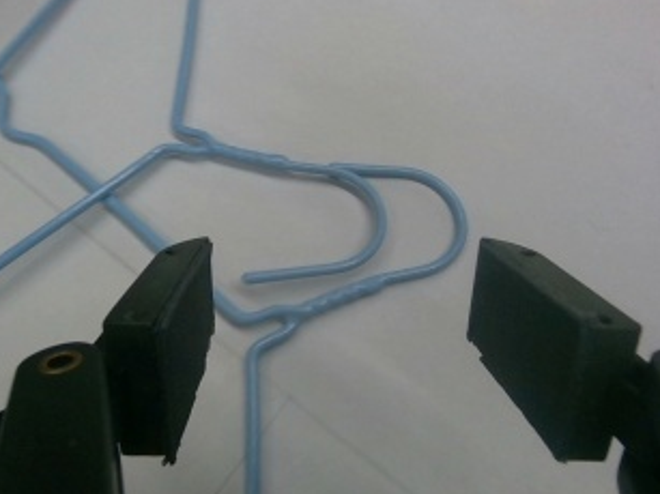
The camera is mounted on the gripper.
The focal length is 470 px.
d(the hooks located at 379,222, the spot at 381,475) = 0.092 m
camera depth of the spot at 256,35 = 0.231 m
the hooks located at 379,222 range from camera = 0.188 m
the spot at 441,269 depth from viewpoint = 0.184 m
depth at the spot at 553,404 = 0.077 m
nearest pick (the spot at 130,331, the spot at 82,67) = the spot at 130,331
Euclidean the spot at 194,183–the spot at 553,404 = 0.159 m
